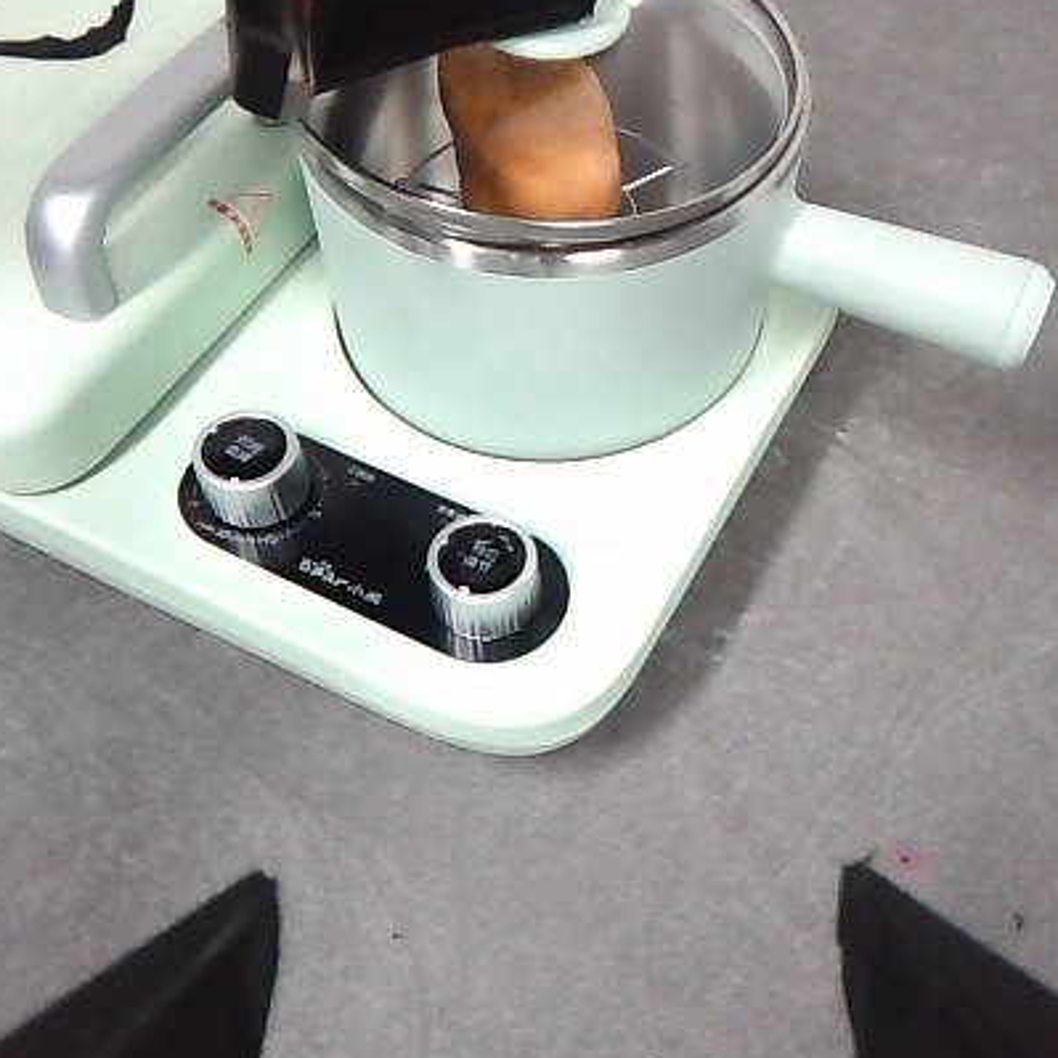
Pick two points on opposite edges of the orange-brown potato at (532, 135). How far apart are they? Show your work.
Physical span ≈ 5.0 cm
Opposite edges: (452, 135), (616, 135)
Span in the image = 616 - 452 = 164 px
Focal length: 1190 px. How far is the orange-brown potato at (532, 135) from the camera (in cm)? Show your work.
Depth = focal length · physical span / span in the image = 1190 · 5.0 / 164 = 36.3 cm
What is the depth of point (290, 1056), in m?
0.35
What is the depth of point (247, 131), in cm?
42.2
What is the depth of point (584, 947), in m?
0.36
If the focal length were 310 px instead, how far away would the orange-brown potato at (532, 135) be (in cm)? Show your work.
Depth = focal length · physical span / span in the image = 310 · 5.0 / 164 = 9.5 cm
